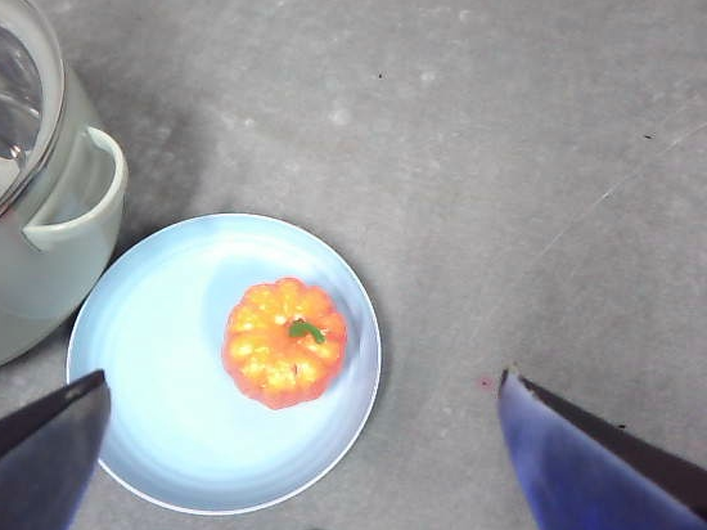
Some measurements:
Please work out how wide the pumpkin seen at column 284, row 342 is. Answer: around 75 mm
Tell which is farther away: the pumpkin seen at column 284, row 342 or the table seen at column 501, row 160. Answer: the table
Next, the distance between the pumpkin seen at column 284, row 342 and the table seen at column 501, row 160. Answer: around 252 mm
